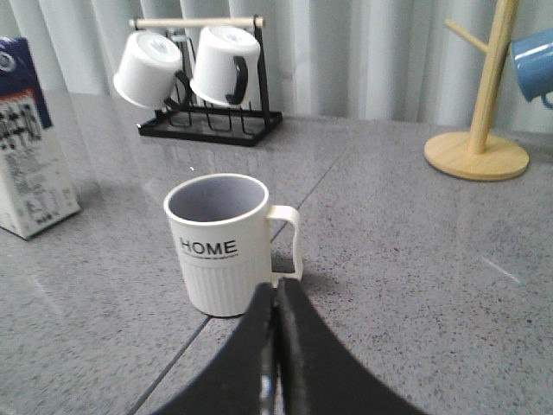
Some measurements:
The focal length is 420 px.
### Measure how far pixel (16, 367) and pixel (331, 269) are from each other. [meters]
0.268 metres.

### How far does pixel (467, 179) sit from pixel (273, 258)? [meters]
0.279 metres.

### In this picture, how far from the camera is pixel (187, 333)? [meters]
0.344 metres.

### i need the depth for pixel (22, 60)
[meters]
0.426 metres.

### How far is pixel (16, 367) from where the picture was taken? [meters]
0.326 metres.

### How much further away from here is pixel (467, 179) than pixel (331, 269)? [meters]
0.132 metres.

